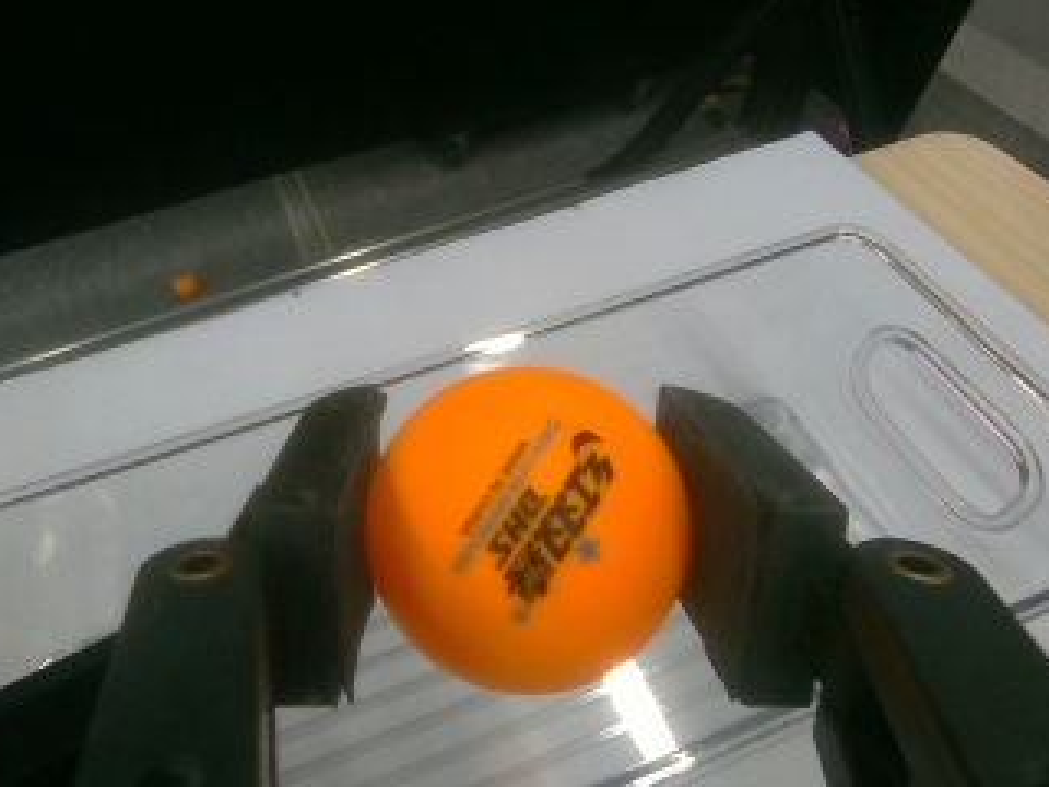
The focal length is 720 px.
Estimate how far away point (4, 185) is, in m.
1.103
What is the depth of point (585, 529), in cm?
7.5
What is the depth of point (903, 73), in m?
1.133
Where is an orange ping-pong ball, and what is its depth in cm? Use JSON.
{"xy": [526, 523], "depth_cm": 7.5}
